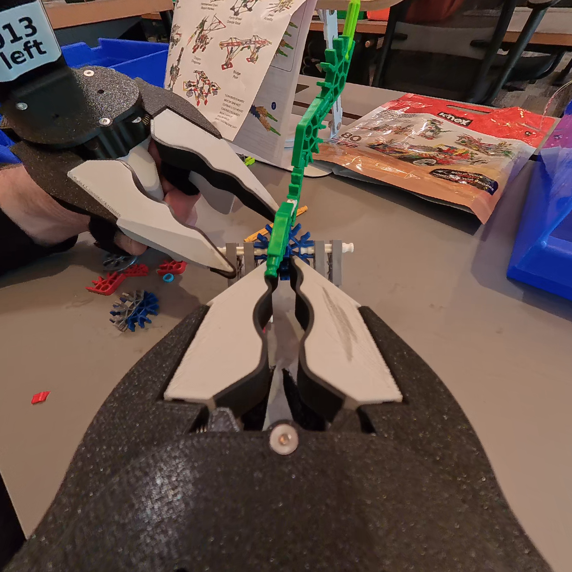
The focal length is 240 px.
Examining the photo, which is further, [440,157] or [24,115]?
[440,157]

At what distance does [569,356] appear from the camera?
17.2cm

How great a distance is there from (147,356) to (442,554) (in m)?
0.080

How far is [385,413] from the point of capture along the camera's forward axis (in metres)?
0.060

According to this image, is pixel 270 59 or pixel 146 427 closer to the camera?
pixel 146 427

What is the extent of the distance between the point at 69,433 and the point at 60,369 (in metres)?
0.050

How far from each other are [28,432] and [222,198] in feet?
0.668

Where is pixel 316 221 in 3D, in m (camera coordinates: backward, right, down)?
(-0.273, 0.034, -0.074)

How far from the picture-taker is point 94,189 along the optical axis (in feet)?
0.420

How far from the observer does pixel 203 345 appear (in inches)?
3.08

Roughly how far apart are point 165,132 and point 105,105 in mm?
36

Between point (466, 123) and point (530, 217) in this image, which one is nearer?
point (530, 217)

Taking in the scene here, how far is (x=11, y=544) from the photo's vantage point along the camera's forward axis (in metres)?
0.138

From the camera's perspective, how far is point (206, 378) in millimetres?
68

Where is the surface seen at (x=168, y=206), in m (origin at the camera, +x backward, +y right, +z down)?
(-0.132, -0.065, -0.043)

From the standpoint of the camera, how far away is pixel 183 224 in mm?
131

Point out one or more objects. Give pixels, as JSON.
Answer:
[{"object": "green connector chain", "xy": [312, 136]}, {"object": "blue snowflake hub", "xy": [291, 245]}]

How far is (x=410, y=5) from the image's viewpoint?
1006 millimetres
